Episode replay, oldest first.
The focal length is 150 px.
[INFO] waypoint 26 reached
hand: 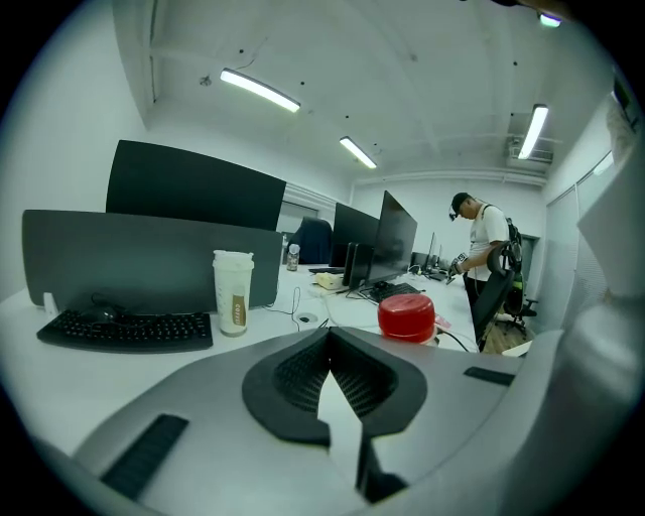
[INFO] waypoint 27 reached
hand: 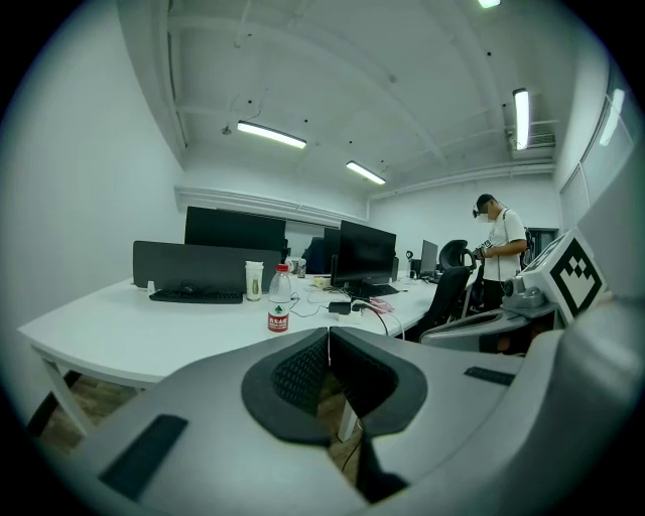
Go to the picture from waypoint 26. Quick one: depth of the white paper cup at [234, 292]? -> Roughly 0.9 ft from the viewpoint.
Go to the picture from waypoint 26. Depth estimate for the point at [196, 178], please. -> The point at [196, 178] sits about 1.2 ft away.
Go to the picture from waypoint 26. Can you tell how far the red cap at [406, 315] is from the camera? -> The red cap at [406, 315] sits about 0.2 ft away.
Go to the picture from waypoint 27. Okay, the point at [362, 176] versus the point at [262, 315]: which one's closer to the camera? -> The point at [262, 315] is nearer.
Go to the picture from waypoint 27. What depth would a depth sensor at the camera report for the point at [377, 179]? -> Roughly 10.6 ft.
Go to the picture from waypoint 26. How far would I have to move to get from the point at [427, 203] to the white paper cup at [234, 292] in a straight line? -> They're about 12.6 ft apart.
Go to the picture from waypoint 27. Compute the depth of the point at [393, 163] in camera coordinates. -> It's 10.6 ft away.
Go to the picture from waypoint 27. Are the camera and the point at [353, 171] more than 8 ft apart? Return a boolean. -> True
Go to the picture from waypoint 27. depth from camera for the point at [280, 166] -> Approximately 10.7 ft.
